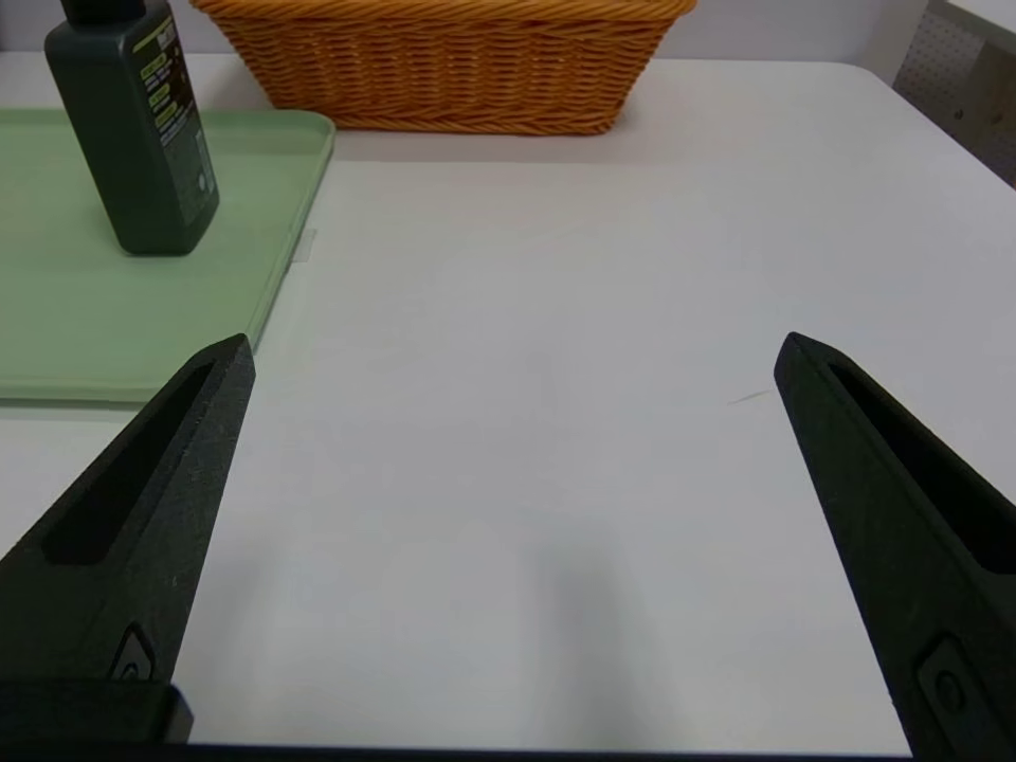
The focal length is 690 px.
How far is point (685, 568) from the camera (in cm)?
21.4
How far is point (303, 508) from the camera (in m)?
0.231
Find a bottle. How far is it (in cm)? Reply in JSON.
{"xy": [115, 54], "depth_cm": 27.2}
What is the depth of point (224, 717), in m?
0.181
